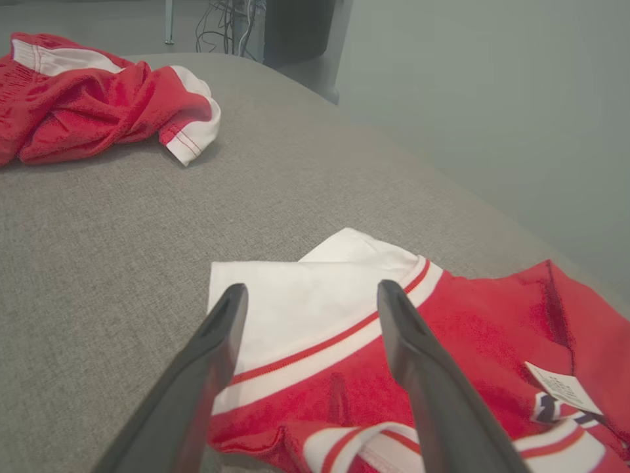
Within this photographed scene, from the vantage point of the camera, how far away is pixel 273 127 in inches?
13.07

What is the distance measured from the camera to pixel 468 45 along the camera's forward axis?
1.642 ft

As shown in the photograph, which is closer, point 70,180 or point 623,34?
point 70,180

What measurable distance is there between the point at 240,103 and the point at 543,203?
480mm

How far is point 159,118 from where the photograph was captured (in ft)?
0.771

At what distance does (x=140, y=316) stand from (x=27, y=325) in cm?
5.3

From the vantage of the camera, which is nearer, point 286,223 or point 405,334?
point 405,334

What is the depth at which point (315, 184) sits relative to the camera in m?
0.273

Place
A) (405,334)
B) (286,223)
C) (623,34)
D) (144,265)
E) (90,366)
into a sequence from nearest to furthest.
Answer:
(405,334) < (90,366) < (144,265) < (286,223) < (623,34)

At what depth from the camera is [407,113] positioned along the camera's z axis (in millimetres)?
627

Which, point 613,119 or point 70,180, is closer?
point 70,180

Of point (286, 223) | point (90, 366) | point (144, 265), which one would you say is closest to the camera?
point (90, 366)

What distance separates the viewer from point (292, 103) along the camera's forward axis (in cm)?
39.2

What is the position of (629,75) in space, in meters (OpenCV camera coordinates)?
(0.385, -0.197, 0.386)

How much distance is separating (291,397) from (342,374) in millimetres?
27

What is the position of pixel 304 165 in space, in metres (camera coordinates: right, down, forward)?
(-0.010, -0.063, 0.291)

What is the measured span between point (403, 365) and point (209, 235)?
158mm

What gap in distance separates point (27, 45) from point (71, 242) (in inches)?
7.08

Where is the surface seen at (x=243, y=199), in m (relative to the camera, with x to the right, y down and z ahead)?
(-0.053, -0.027, 0.238)

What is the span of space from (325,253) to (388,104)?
545 mm

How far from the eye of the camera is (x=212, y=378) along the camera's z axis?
7.2 cm

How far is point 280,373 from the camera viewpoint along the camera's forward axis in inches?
5.72

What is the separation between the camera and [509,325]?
0.177 m
